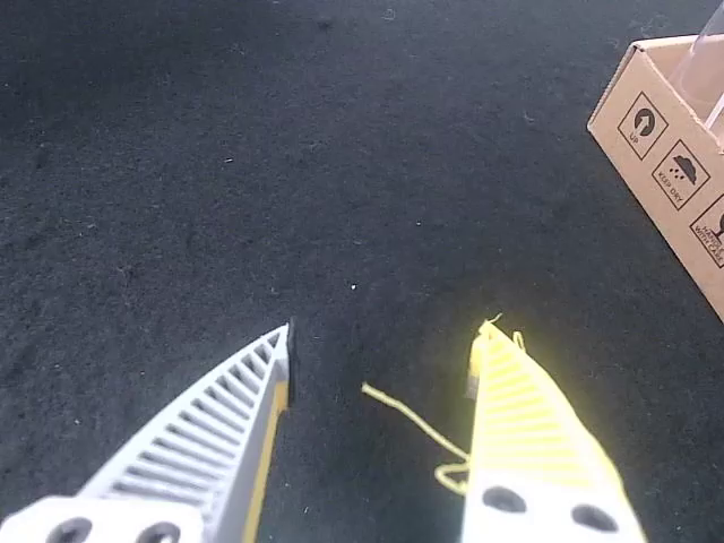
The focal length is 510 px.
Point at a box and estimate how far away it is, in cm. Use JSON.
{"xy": [668, 170], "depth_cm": 24.7}
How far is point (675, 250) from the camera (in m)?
0.249
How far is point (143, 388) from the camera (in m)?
0.198
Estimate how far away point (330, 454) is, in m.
0.187
